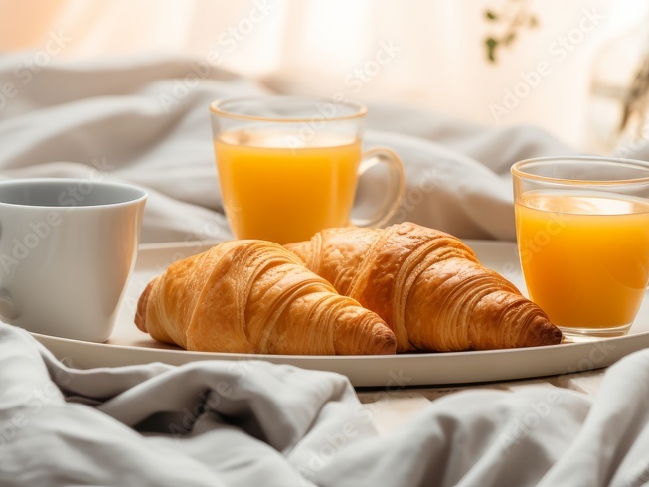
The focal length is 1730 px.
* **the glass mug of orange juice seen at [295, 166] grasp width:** 11.0 cm
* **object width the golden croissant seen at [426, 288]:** 6.0 cm
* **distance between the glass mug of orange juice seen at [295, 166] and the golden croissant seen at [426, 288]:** 18.2 cm
